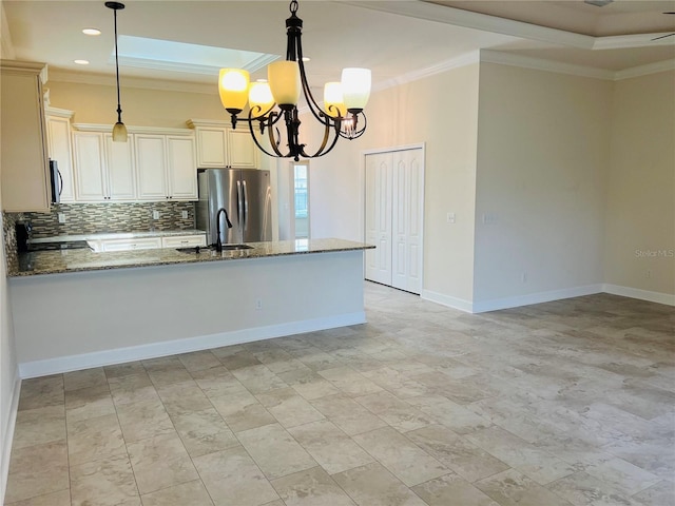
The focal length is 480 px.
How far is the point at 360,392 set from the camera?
3418mm

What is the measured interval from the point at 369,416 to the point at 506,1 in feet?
12.7

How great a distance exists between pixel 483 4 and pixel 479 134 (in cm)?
139

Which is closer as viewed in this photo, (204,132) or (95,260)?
(95,260)

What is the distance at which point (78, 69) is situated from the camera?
5980 millimetres

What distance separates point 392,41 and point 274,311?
291 centimetres

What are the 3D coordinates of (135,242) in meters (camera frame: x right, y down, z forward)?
(-2.65, -0.13, 6.24)

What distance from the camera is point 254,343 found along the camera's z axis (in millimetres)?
4523

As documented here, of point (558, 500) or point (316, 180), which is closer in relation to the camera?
point (558, 500)

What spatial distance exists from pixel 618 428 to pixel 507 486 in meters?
1.05

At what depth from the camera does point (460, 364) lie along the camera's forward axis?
3953mm

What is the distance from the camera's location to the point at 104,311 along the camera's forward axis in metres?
3.96

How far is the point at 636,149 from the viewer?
6086 mm

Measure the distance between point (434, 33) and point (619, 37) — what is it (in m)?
2.11

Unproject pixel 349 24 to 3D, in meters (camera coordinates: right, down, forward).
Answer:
(0.11, -2.02, 4.20)

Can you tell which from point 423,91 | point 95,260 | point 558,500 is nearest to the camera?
point 558,500

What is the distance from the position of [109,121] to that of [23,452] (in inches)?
196

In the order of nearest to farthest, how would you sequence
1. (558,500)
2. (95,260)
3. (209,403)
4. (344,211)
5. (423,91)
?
(558,500)
(209,403)
(95,260)
(423,91)
(344,211)

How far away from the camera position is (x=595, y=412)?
3.10 metres

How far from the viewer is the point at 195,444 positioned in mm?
2742

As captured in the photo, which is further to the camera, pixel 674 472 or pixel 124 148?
pixel 124 148

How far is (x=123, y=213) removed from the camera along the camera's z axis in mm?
6715

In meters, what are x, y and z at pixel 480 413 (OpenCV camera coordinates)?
(0.93, 1.04, 3.09)
